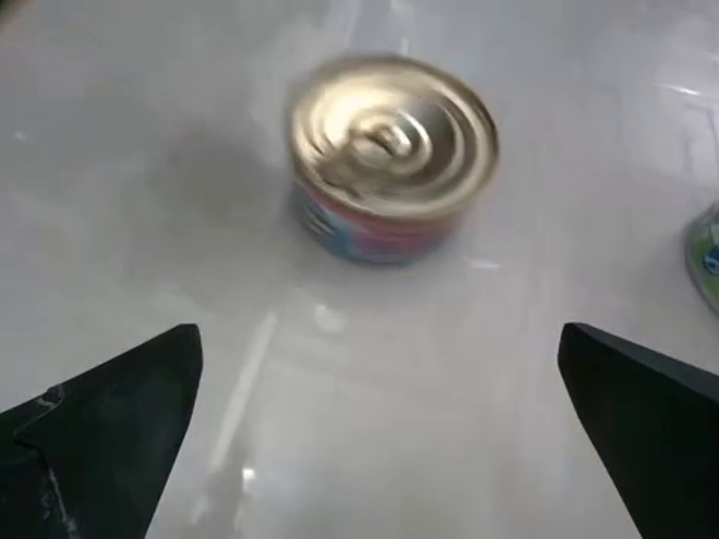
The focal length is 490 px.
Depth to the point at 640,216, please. ~9.9 inches
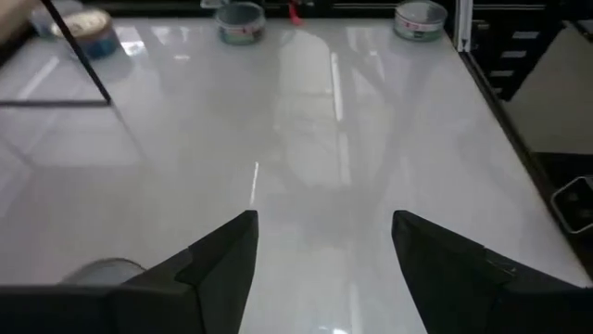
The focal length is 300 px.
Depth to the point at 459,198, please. ~12.5 inches
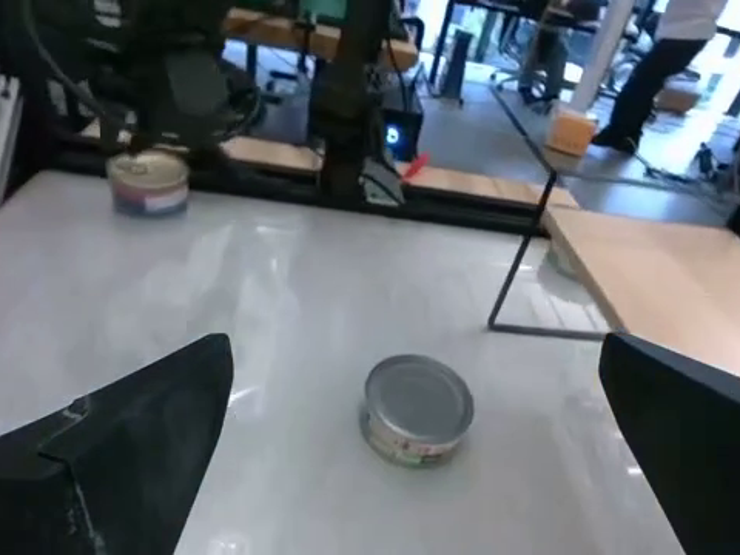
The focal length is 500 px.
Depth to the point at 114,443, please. ~2.6 inches
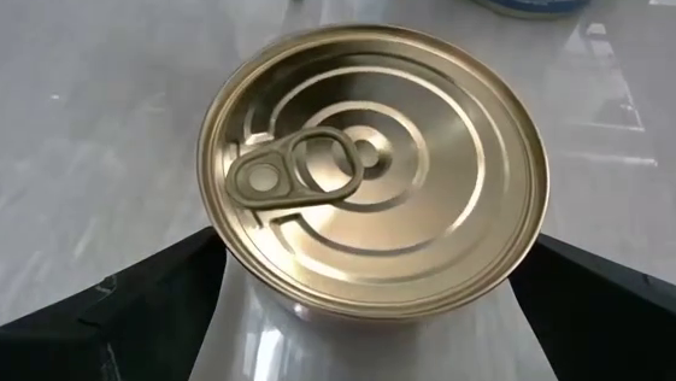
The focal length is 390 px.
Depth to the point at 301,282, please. ~3.3 inches
